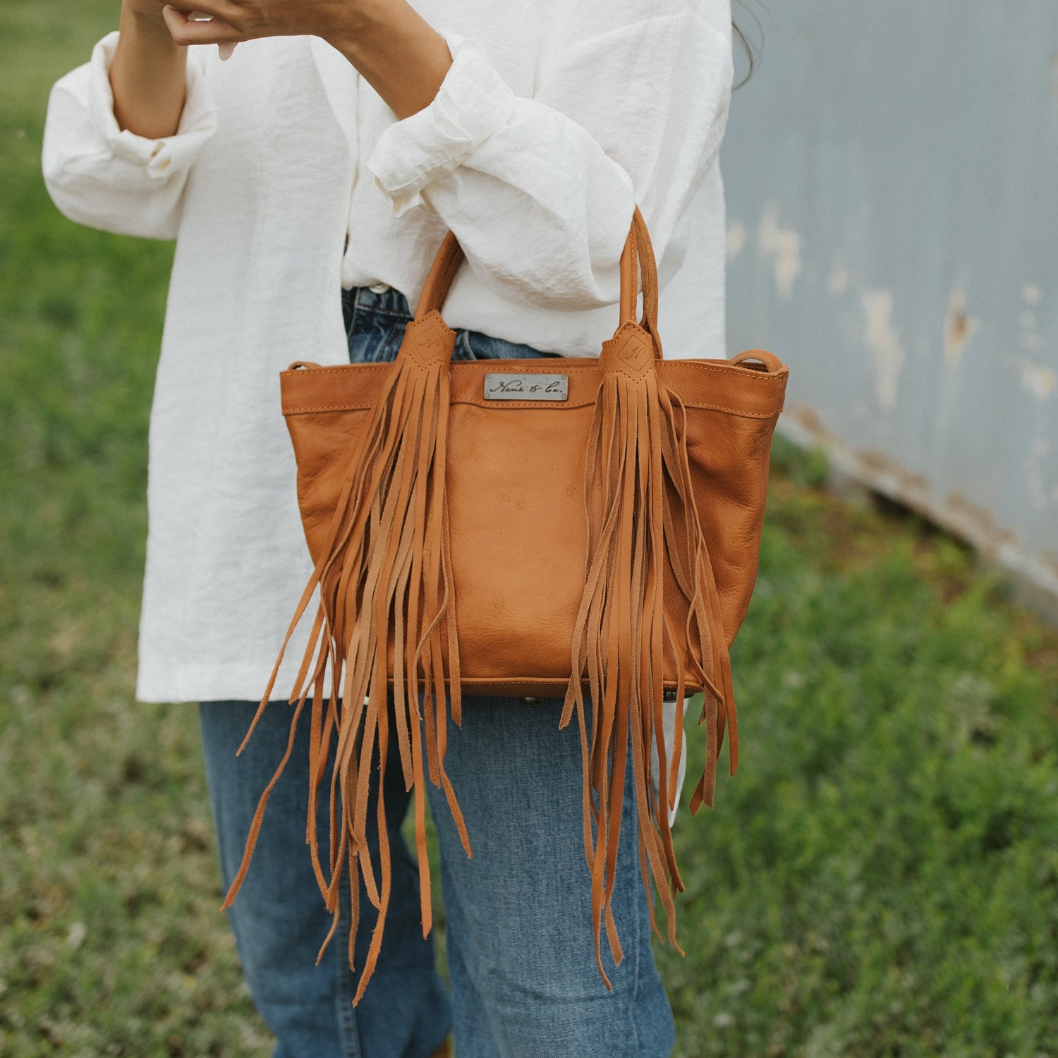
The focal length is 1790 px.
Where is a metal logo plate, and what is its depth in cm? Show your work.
Position in the image: (526, 386)
Endpoints: (484, 386), (568, 387)
Size in pixels = sqrt((568 - 484)^2 + (387 - 386)^2) = 84 px
Real size: about 5.8 cm
Depth = focal length * real size / size in pixels = 1790 * 5.8 / 84 = 123.6 cm
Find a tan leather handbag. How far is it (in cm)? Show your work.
Position in the image: (526, 564)
Endpoints: (357, 998), (642, 220)
Size in pixels = sqrt((642 - 357)^2 + (998 - 220)^2) = 829 px
Real size: about 56.4 cm
Depth = focal length * real size / size in pixels = 1790 * 56.4 / 829 = 121.8 cm
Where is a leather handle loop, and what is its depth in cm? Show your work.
Position in the image: (628, 266)
Endpoints: (427, 275), (656, 279)
Size in pixels = sqrt((656 - 427)^2 + (279 - 275)^2) = 229 px
Real size: about 15.6 cm
Depth = focal length * real size / size in pixels = 1790 * 15.6 / 229 = 121.9 cm
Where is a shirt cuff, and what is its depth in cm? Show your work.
Position in the image: (441, 126)
Endpoints: (386, 194), (492, 65)
Size in pixels = sqrt((492 - 386)^2 + (194 - 65)^2) = 167 px
Real size: about 10.8 cm
Depth = focal length * real size / size in pixels = 1790 * 10.8 / 167 = 115.8 cm
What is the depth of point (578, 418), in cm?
123.1
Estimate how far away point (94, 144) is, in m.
1.381
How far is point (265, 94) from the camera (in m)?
1.383
